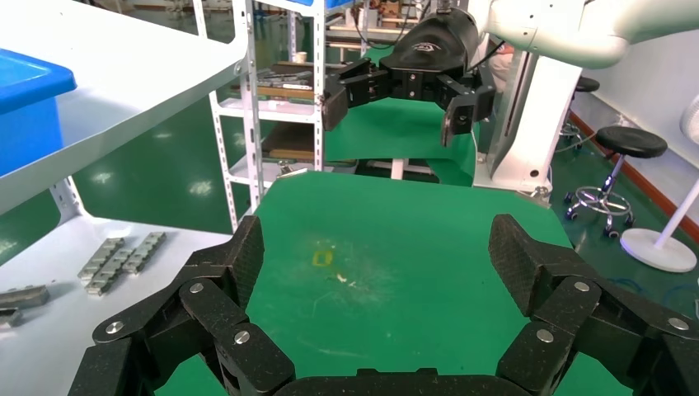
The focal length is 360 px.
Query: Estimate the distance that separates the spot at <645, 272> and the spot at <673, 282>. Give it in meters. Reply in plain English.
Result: The segment joining the spot at <645, 272> and the spot at <673, 282> has a length of 0.11 metres.
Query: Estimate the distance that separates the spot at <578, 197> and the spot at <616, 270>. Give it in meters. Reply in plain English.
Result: The segment joining the spot at <578, 197> and the spot at <616, 270> has a length of 0.53 metres.
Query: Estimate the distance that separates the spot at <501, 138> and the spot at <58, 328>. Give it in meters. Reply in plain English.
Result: The segment joining the spot at <501, 138> and the spot at <58, 328> has a length of 1.75 metres.
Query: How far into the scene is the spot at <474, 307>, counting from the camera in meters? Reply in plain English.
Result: From the viewpoint of this photo, the spot at <474, 307> is 0.51 metres away.
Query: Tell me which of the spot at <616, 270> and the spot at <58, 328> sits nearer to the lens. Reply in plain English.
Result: Comparing how far the spot at <616, 270> and the spot at <58, 328> are from the camera, the nearer is the spot at <58, 328>.
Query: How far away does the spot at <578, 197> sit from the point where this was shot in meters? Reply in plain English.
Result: Seen from the camera, the spot at <578, 197> lies at a depth of 2.12 metres.
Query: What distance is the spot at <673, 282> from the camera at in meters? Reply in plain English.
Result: Seen from the camera, the spot at <673, 282> lies at a depth of 1.69 metres.
